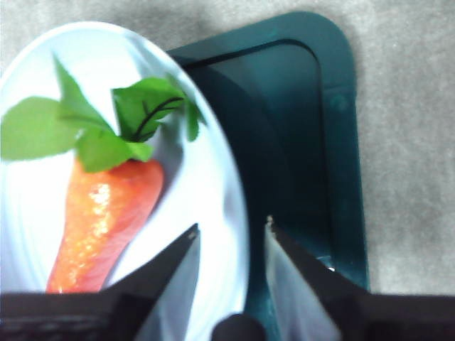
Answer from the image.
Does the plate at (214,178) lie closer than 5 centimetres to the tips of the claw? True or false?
true

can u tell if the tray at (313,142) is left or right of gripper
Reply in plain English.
With the gripper as reference, the tray at (313,142) sits to the right.

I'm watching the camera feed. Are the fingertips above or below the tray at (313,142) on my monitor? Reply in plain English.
In the 2D image, the fingertips are below the tray at (313,142).

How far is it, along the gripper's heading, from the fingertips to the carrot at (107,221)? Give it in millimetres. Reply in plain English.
To be level with the carrot at (107,221), the gripper must still advance 18 millimetres.

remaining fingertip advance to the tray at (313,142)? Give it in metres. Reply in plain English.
In the gripper's forward direction, the gap from the tips to the tray at (313,142) measures 0.021 metres.

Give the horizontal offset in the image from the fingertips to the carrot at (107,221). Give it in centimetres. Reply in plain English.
Seen from the wrist camera, the carrot at (107,221) is offset from the fingertips by 5.5 centimetres left.

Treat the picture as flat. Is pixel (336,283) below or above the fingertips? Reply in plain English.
Pixel (336,283) appears below the fingertips in the picture.

